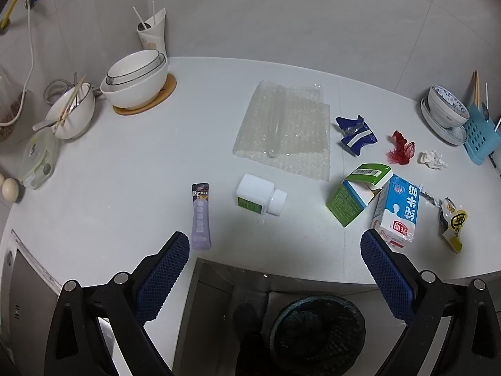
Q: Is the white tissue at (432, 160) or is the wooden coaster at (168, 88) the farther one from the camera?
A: The wooden coaster
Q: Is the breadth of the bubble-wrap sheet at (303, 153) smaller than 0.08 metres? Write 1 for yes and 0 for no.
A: 0
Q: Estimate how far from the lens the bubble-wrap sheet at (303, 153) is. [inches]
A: 14.9 inches
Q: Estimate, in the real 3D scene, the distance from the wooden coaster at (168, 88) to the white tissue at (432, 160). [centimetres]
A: 65.4 centimetres
